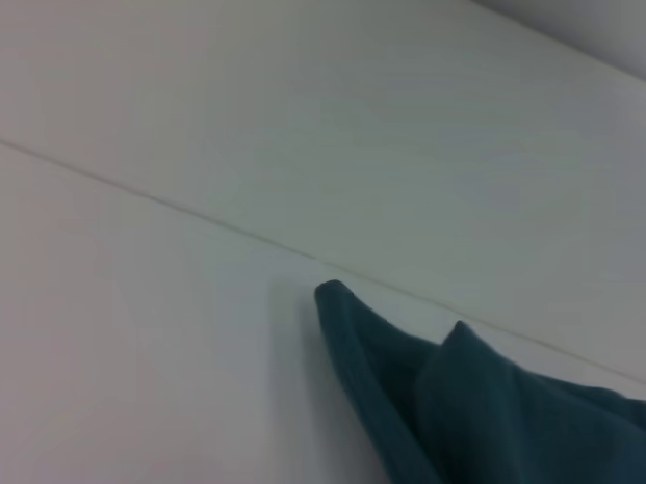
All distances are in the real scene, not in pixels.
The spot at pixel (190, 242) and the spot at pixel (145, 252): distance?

About 0.024 meters, straight-line.

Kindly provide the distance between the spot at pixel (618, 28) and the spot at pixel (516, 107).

I get 0.317 meters.

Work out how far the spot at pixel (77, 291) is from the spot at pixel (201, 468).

approx 0.089 meters

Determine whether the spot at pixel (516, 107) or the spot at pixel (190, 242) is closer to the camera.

Closer: the spot at pixel (190, 242)

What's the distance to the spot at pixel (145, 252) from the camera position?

It's 0.288 meters away.

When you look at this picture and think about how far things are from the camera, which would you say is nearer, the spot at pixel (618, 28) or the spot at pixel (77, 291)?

I'd say the spot at pixel (77, 291).

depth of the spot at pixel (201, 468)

Looks like 0.224 meters.

